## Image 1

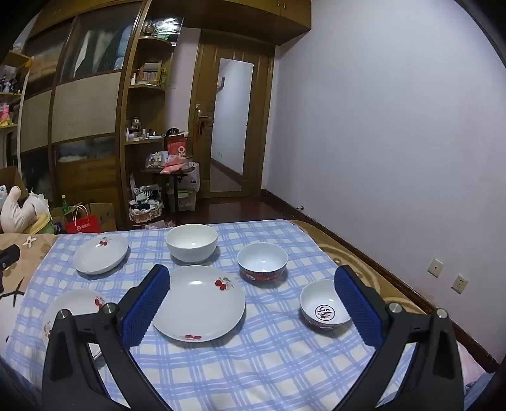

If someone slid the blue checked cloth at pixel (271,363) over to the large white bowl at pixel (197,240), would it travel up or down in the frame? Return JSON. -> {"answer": "up"}
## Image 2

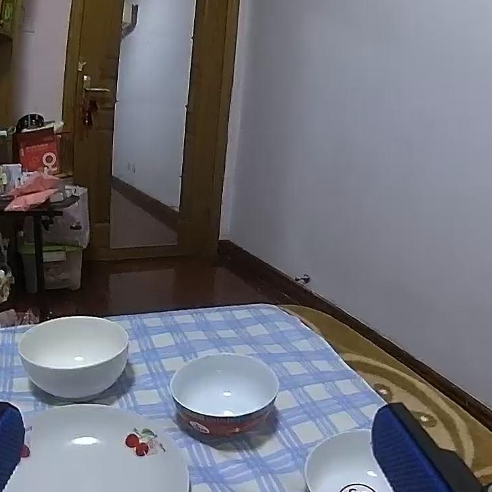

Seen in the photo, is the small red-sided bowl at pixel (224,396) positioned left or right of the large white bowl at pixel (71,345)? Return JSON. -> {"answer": "right"}
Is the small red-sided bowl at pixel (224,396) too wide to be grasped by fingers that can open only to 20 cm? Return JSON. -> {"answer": false}
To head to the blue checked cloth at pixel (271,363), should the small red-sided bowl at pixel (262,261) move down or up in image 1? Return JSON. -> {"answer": "down"}
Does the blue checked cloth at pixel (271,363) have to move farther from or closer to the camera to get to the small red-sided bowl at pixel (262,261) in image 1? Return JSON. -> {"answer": "farther"}
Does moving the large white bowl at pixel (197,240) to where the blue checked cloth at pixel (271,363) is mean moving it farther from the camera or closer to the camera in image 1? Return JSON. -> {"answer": "closer"}
